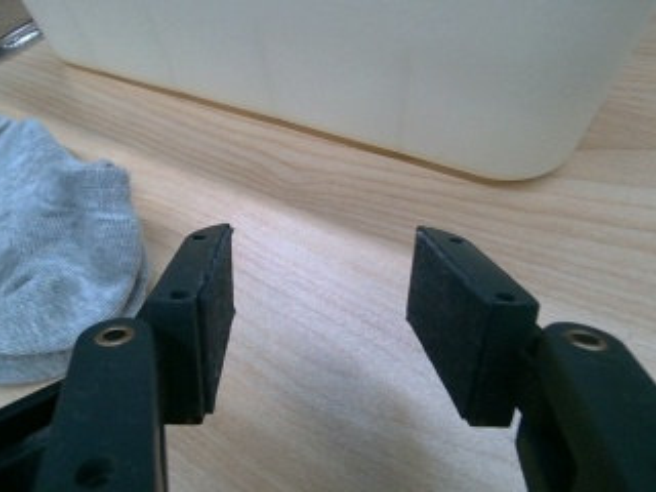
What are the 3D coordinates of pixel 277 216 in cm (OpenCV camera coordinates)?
(-1.9, -1.1, 16.6)

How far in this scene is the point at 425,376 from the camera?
4.98 inches

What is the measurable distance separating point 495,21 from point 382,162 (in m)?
0.068

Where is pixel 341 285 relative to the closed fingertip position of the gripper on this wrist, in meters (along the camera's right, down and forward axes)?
(0.006, 0.006, 0.033)

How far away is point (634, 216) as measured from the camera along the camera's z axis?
0.158 m

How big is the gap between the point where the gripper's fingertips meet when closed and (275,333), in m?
0.034

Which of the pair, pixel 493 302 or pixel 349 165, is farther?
pixel 349 165

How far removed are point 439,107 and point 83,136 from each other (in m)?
0.164

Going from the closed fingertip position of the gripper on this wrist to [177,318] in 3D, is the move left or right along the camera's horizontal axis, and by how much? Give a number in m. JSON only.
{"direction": "left", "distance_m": 0.022}

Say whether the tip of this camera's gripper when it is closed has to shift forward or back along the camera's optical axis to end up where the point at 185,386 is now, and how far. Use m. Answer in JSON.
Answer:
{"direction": "back", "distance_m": 0.042}

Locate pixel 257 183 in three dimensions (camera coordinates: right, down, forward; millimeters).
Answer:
(-29, -25, 177)

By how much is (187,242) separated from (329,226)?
3.09 inches

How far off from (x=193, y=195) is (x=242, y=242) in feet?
0.111

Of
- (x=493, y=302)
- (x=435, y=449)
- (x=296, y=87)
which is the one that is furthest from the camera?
(x=296, y=87)

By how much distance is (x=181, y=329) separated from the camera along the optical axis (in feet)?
0.225

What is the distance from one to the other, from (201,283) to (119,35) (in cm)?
18.1

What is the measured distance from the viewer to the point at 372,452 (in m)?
0.115

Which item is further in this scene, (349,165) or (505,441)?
(349,165)

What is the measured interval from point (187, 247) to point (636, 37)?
127 mm

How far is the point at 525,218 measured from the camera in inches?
6.28

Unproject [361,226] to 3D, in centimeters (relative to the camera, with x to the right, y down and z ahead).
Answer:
(1.2, -0.7, 16.1)

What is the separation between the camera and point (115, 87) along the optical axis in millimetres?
229

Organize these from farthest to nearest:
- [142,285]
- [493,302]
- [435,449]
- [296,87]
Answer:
1. [296,87]
2. [142,285]
3. [435,449]
4. [493,302]

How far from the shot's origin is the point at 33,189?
157 mm

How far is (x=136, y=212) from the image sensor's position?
0.171 metres

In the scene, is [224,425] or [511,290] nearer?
[511,290]

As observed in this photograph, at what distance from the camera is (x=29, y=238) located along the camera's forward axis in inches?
5.76
